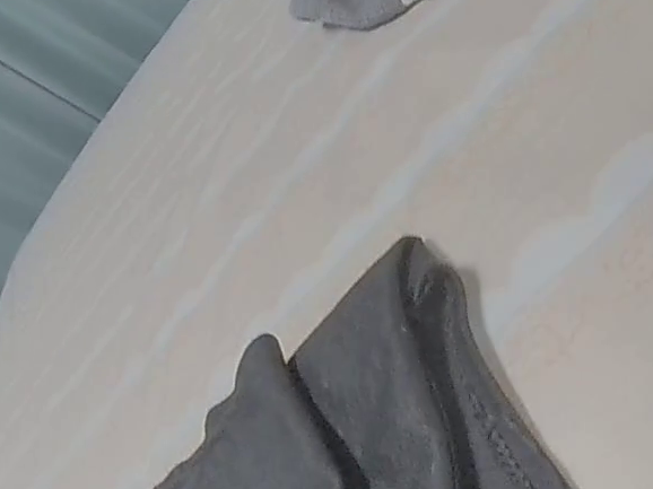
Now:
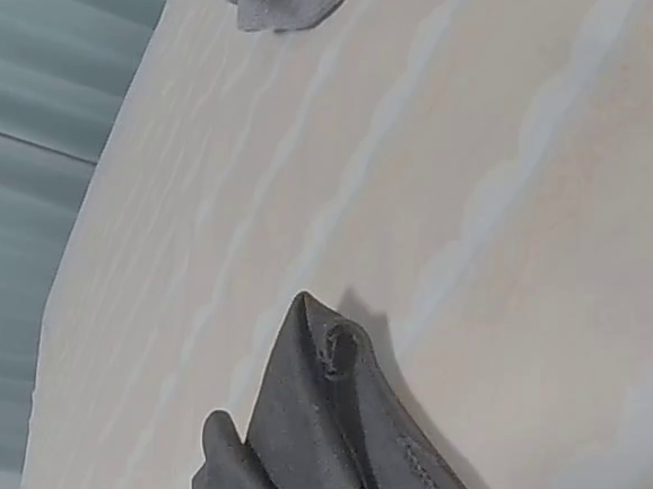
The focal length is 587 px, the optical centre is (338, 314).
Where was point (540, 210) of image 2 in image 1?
[606, 277]
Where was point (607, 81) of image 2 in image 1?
out of view
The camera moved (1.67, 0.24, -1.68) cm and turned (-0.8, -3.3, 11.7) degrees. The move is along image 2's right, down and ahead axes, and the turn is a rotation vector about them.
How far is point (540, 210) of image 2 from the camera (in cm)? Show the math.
In image 1: (606, 277)
Lens distortion: too large to triangulate
Depth ≈ 14.8 cm
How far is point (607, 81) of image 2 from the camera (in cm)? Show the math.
In image 1: out of view, so can't triangulate
Depth ≈ 13.6 cm
